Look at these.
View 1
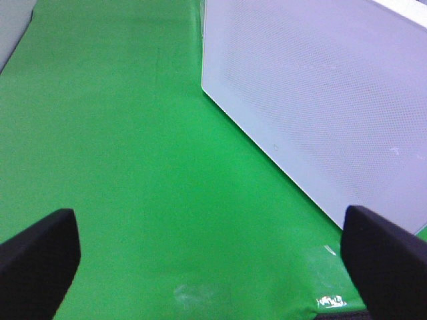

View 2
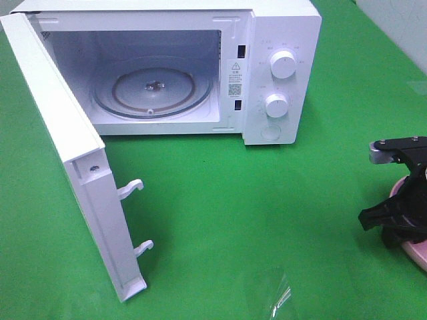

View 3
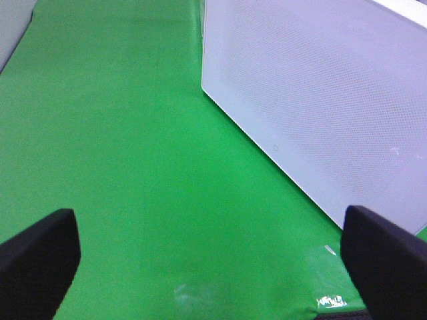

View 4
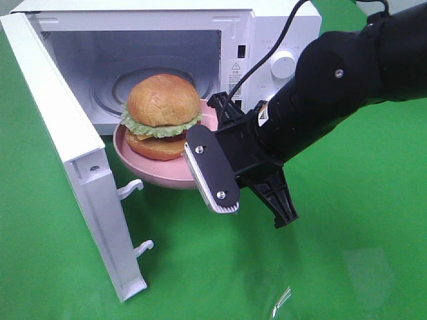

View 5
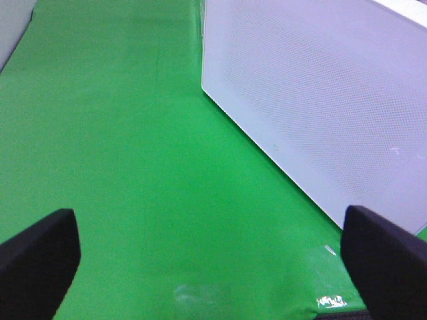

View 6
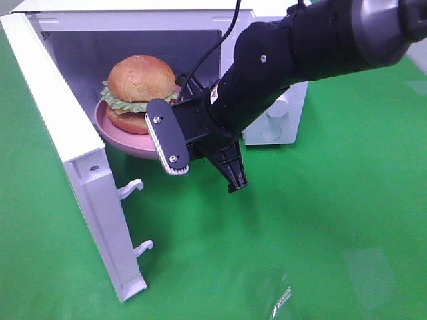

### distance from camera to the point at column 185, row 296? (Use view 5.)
I'd say 343 mm.

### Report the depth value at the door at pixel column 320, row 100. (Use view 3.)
339 mm or so.

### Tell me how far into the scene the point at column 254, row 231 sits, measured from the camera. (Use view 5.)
About 395 mm.

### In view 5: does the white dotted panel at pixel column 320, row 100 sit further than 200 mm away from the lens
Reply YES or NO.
YES

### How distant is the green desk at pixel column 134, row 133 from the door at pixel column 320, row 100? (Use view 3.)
Just about 277 mm.

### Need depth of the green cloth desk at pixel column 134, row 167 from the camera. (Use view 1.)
Looks like 451 mm.

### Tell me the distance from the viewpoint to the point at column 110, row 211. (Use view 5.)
Around 405 mm.

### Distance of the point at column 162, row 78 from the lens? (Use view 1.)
Around 588 mm.

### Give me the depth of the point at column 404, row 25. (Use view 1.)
Looks like 240 mm.

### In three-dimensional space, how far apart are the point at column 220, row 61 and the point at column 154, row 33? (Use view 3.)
I'd say 271 mm.

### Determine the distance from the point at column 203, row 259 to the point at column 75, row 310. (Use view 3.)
Around 137 mm.

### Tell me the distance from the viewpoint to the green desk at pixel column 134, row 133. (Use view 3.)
The depth is 494 mm.

